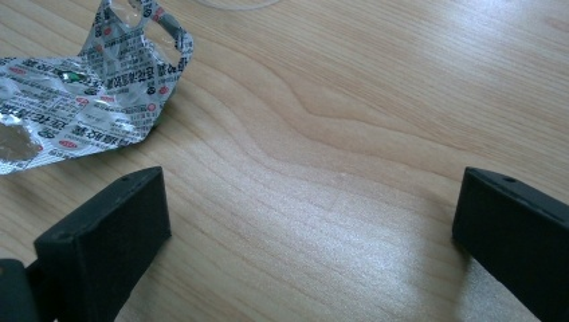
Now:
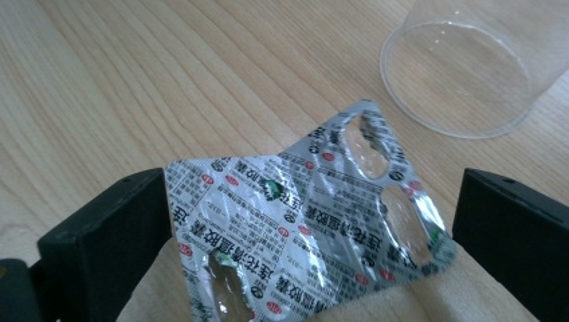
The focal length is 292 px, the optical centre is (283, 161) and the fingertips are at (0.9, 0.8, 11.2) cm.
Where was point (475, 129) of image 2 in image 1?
[260, 1]
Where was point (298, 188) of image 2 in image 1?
[97, 72]
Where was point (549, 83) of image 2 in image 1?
out of view
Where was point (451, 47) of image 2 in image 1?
out of view
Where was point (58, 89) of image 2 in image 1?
out of view
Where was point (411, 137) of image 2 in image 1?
[207, 18]
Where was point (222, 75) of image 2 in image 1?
[30, 13]
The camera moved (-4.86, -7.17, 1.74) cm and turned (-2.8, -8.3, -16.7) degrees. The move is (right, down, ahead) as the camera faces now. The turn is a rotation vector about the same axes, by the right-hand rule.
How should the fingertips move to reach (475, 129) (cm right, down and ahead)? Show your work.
In image 1: (260, 1)
Lens distortion: small
Corrected for the turn = (260, 1) rotated by (2.8, 8.3, 16.7) degrees = (353, -13)
Parallax in y = -13 - 129 = -142 px
Pixels from centre = -13 - 161 = -174 px
Depth = (focal length * move down - pixels from centre * move ahead) / parallax = (292 * (-7.17) - (-174) * 1.74) / (-142) = (-2093.64 - (-302.76)) / (-142) = -1790.88 / (-142) = 12.6 cm
Right of the camera = (x - centre x) * depth / focal length = (475 - 283) * 12.6 / 292 = 8.3 cm
Down from the camera = (y - centre y) * depth / focal length = (129 - 161) * 12.6 / 292 = -1.4 cm
From the fingertips = (right, down, depth) - fingertips = (8.3, -1.4, 12.6) - (0.9, 0.8, 11.2) = (7.4, -2.2, 1.4) cm
Between the fingers? no
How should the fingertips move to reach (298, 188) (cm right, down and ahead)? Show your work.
In image 1: (97, 72)
Lens distortion: small
Corrected for the turn = (97, 72) rotated by (2.8, 8.3, 16.7) degrees = (181, 22)
Parallax in y = 22 - 188 = -166 px
Pixels from centre = 22 - 161 = -139 px
Depth = (focal length * move down - pixels from centre * move ahead) / parallax = (292 * (-7.17) - (-139) * 1.74) / (-166) = (-2093.64 - (-241.86)) / (-166) = -1851.78 / (-166) = 11.2 cm
Right of the camera = (x - centre x) * depth / focal length = (298 - 283) * 11.2 / 292 = 0.6 cm
Down from the camera = (y - centre y) * depth / focal length = (188 - 161) * 11.2 / 292 = 1.0 cm
From the fingertips = (right, down, depth) - fingertips = (0.6, 1.0, 11.2) - (0.9, 0.8, 11.2) = (-0.3, 0.2, 0.0) cm
Between the fingers? yes
